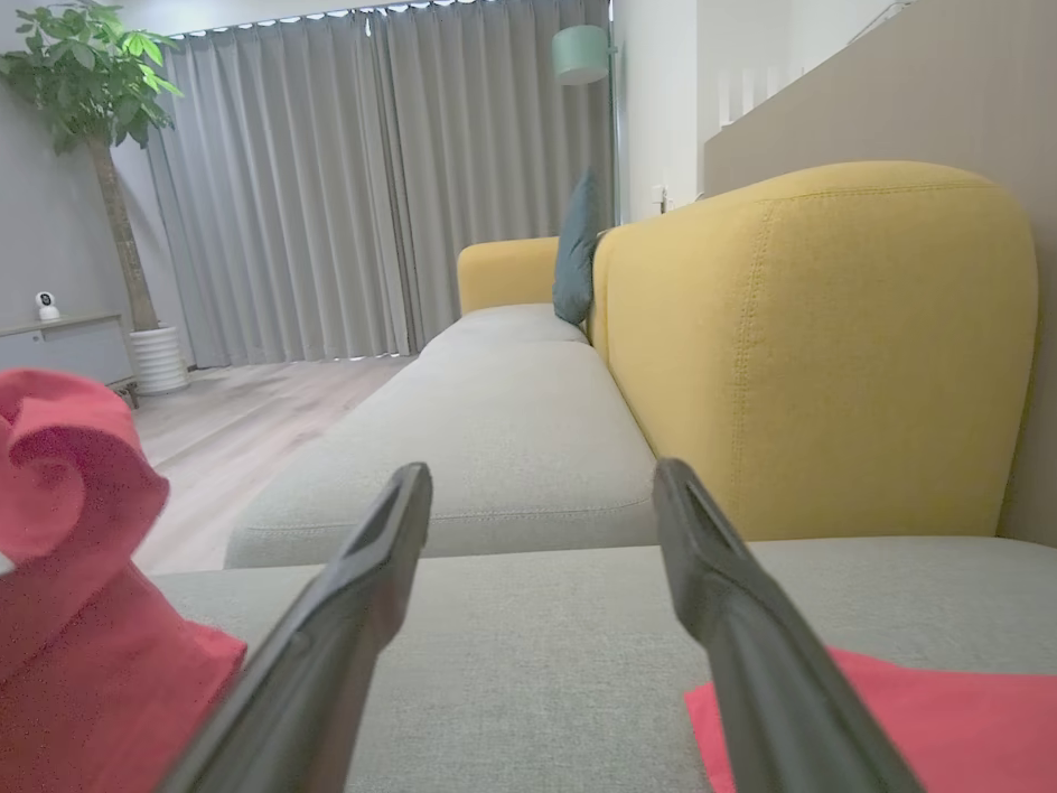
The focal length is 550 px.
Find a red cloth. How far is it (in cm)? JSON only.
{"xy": [994, 733], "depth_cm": 21.6}
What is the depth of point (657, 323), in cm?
82.0
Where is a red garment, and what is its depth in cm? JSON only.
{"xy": [19, 673], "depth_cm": 17.3}
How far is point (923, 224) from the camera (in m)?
0.476
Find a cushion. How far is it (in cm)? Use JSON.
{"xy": [512, 416], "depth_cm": 86.9}
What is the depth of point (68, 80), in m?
2.549
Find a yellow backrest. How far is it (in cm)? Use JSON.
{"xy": [815, 318], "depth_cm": 49.7}
